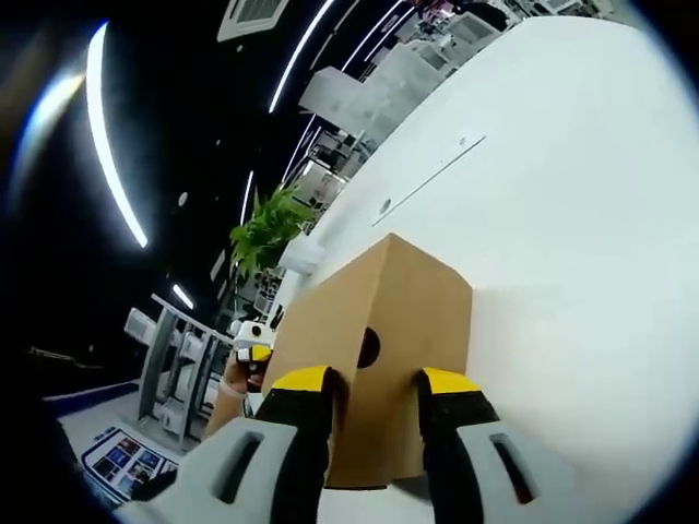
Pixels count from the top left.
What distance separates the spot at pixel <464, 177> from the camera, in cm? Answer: 29.4 cm
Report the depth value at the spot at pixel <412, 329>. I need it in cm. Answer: 12.7 cm
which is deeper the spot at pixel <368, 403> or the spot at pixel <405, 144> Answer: the spot at pixel <405, 144>
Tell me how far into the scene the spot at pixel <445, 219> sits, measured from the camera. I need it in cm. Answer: 29.5 cm
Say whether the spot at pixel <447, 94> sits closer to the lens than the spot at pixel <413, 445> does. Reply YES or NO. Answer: NO
